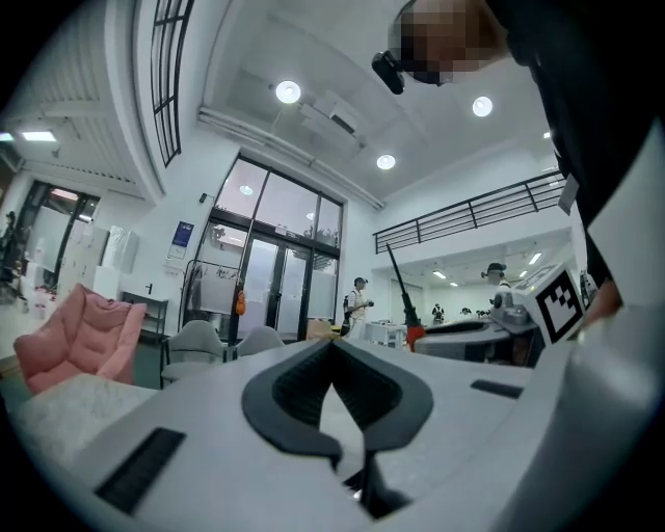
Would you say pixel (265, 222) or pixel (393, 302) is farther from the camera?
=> Pixel (393, 302).
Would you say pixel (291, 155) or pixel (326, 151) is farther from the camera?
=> Pixel (326, 151).
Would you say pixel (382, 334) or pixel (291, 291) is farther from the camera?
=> Pixel (291, 291).
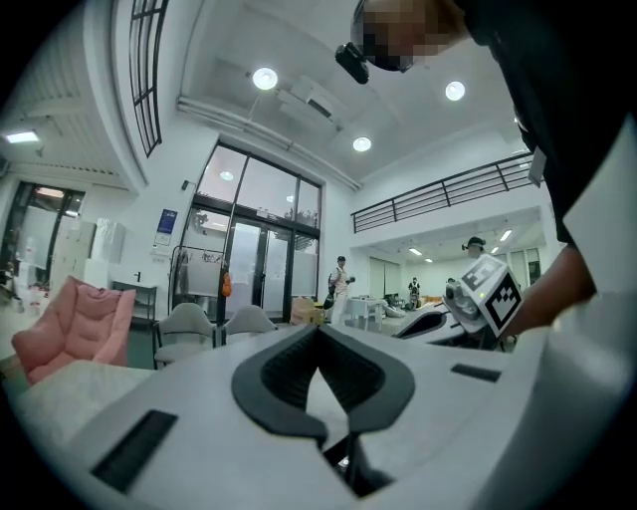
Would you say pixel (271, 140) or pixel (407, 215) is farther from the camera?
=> Pixel (407, 215).
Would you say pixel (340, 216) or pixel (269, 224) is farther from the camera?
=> Pixel (340, 216).
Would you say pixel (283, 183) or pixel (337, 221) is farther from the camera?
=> Pixel (337, 221).
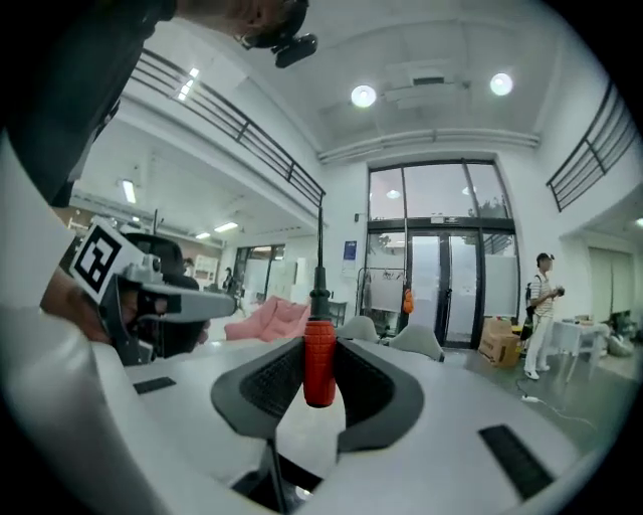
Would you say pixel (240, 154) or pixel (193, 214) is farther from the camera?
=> Pixel (193, 214).
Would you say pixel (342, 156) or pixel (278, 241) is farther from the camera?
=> Pixel (278, 241).
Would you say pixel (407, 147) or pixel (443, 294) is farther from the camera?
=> Pixel (407, 147).
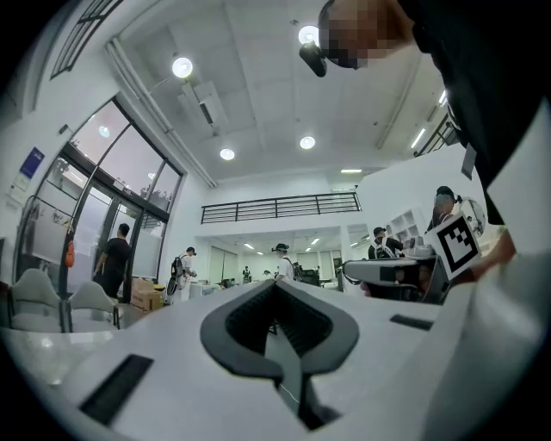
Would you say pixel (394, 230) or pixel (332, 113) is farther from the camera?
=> Pixel (332, 113).
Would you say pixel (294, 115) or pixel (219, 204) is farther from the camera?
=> Pixel (219, 204).
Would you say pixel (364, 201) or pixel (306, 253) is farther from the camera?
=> Pixel (306, 253).
